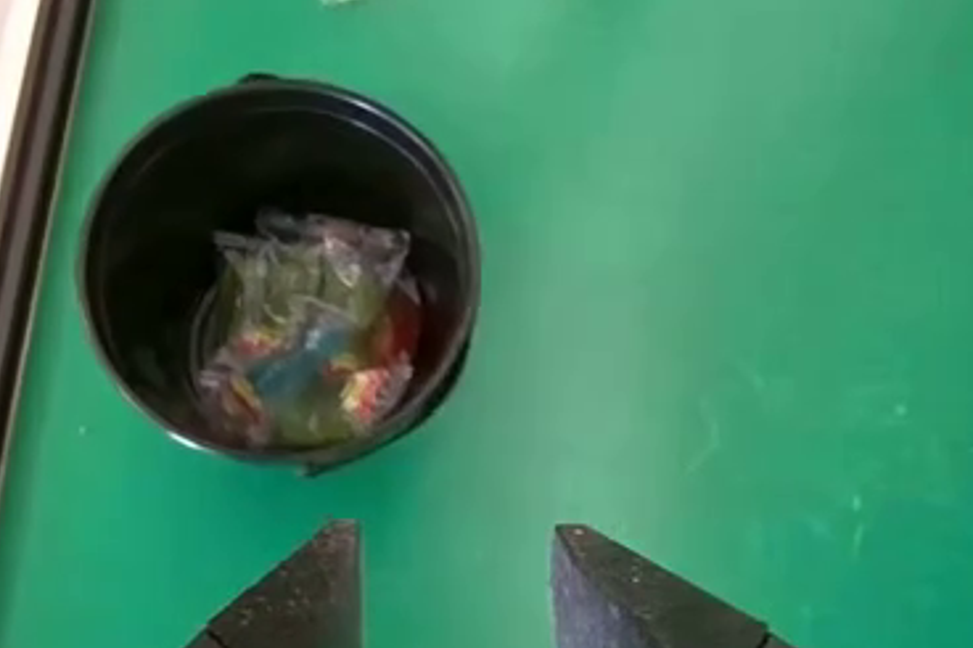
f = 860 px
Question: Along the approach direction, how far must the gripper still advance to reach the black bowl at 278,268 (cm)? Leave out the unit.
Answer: 29.2

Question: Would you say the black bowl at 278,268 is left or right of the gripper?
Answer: left

